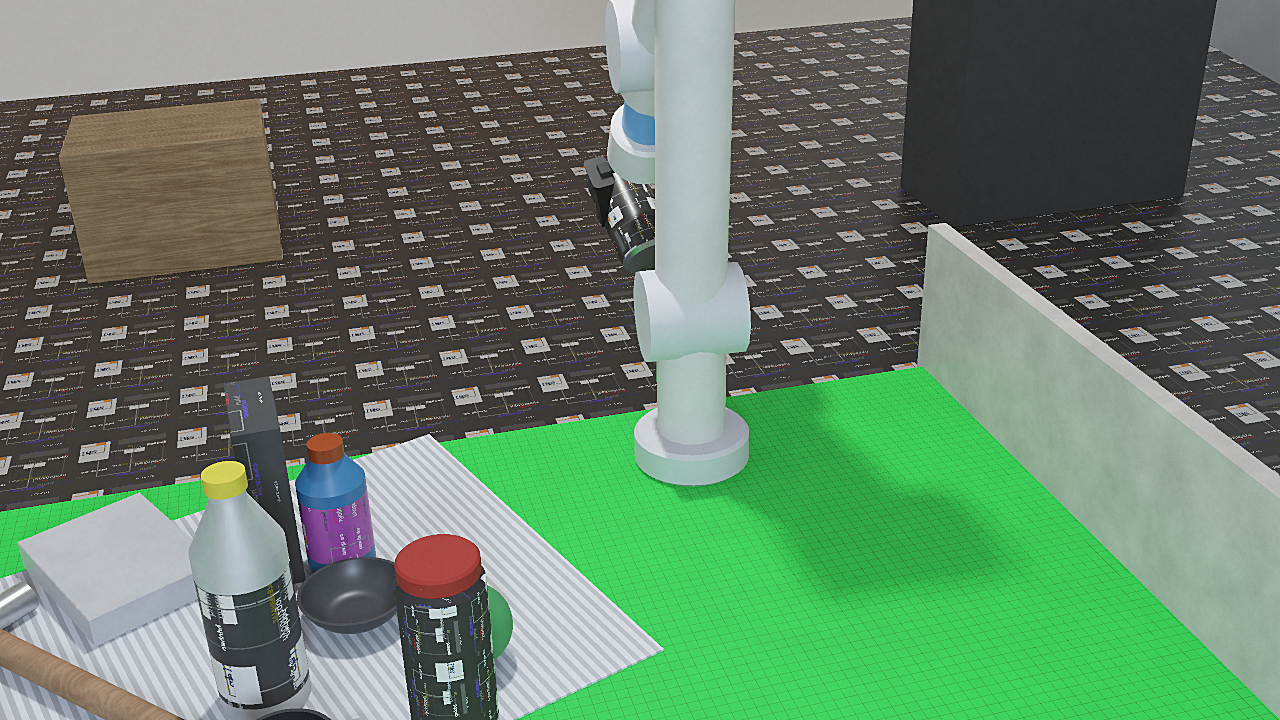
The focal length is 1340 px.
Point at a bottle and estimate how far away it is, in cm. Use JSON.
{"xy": [247, 600], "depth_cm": 95.4}
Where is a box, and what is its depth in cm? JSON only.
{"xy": [113, 567], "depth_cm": 114.0}
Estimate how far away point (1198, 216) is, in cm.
371.7
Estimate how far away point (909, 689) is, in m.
1.025
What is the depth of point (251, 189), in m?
3.482
